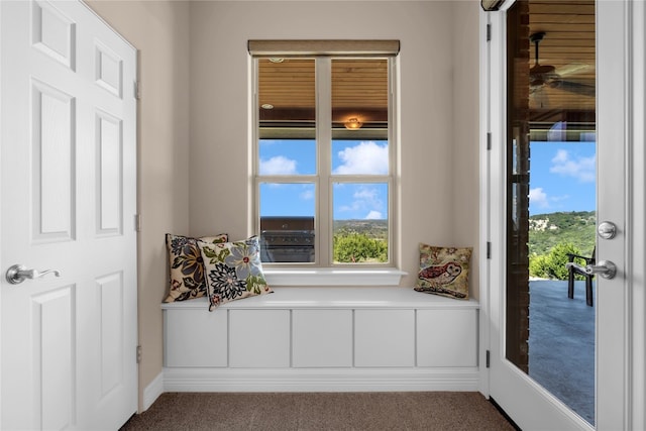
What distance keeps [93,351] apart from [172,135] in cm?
138

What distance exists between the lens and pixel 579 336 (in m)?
1.49

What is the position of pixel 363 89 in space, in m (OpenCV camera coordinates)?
(0.32, -0.98, 3.01)

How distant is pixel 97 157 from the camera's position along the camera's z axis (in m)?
1.74

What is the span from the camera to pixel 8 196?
1250 millimetres

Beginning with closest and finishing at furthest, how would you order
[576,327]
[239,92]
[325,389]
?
[576,327], [325,389], [239,92]

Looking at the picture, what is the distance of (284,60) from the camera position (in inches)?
118

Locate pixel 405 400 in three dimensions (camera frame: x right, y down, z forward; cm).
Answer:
(48, 108, 227)

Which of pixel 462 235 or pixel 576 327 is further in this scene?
pixel 462 235

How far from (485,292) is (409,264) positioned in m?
0.64

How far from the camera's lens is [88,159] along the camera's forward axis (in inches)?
65.7

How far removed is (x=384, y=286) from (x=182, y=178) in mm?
1618

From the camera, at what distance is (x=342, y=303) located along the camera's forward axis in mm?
2381

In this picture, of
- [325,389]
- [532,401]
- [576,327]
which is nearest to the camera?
[576,327]

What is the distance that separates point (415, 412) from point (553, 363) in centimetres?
81

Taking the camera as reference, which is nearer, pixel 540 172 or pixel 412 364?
pixel 540 172

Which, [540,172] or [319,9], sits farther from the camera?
[319,9]

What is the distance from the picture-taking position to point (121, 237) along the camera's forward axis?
194 cm

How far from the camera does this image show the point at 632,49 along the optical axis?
3.99 feet

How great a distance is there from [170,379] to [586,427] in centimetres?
214

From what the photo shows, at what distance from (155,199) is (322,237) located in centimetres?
124

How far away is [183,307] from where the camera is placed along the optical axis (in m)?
2.36

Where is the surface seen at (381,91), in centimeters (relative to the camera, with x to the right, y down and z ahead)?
(45, -96, 301)
